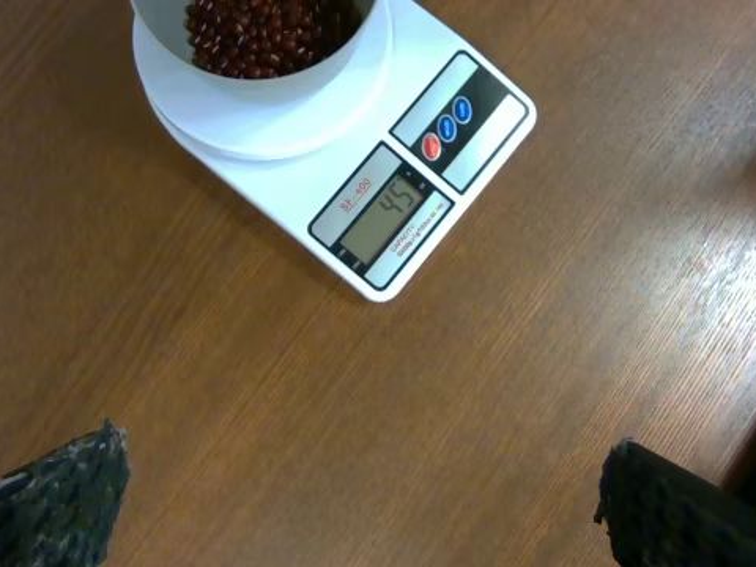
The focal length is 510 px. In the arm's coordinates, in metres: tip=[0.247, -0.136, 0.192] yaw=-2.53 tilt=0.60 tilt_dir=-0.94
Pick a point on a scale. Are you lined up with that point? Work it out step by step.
Scale: at (363, 158)
Where the gripper would land if lowered vertically: (374, 392)
Gap right in the image: about -0.007 m
Gap up in the image: about 0.132 m
Image right, in the arm's axes = (cos(yaw), sin(yaw)) = (cos(-2.53), sin(-2.53)) = (-0.819, -0.574)
Image up, in the arm's axes = (-sin(yaw), cos(yaw)) = (0.574, -0.819)
Move = gap right * image right + gap up * image up = -0.007 * (-0.819, -0.574) + 0.132 * (0.574, -0.819) = (0.082, -0.104) m
New position = tip + move = (0.247, -0.136) + (0.082, -0.104) = (0.329, -0.240) m
Distance to move = sqrt(0.082^2 + (-0.104)^2) = 0.132 m
Lined up (within 0.02 m)? 0.132 >= 0.02, so no
